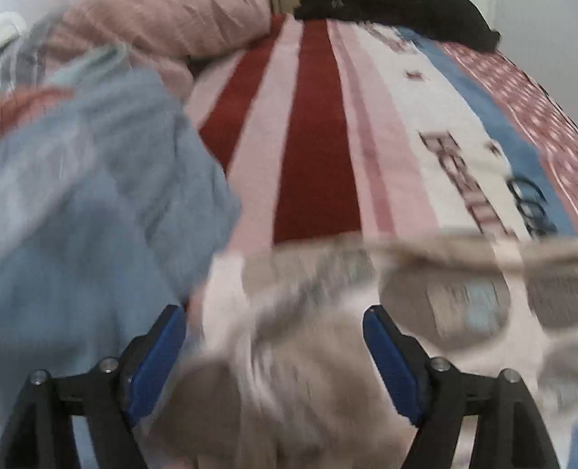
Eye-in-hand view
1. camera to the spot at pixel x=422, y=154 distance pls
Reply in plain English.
The spot at pixel x=422, y=154 sits about 27.8 cm away.
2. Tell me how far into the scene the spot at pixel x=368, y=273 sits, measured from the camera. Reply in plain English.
It's about 20.3 cm away.
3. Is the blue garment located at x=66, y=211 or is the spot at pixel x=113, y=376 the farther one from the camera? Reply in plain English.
It would be the blue garment located at x=66, y=211.
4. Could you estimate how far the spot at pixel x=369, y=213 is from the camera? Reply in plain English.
Its depth is about 23.7 cm.
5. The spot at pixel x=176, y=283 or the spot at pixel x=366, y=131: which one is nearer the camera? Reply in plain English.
The spot at pixel x=176, y=283, I think.
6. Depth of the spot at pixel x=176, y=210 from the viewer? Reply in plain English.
The spot at pixel x=176, y=210 sits about 22.5 cm away.
